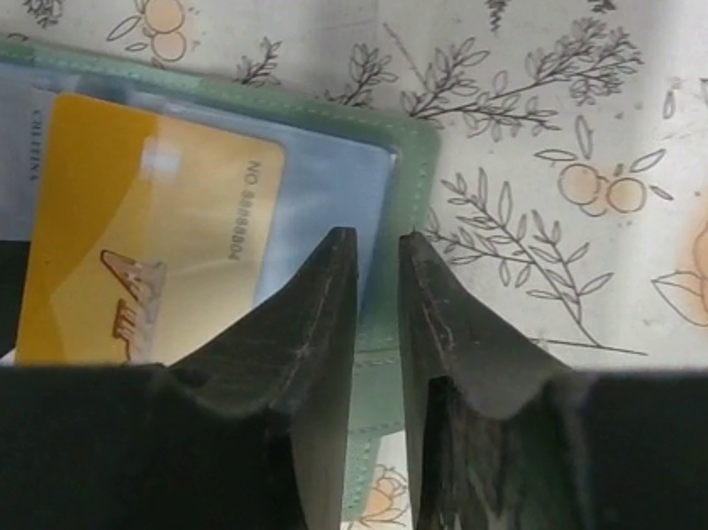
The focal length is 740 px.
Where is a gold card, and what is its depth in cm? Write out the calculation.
Location: (160, 183)
Opposite edges: (35, 227), (261, 263)
Apparent size = sqrt((261 - 35)^2 + (263 - 227)^2) = 229 px
Physical size: about 5.5 cm
Distance = focal length * physical size / apparent size = 740 * 5.5 / 229 = 17.8 cm
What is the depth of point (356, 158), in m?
0.17
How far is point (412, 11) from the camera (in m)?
0.16
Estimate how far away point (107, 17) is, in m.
0.18
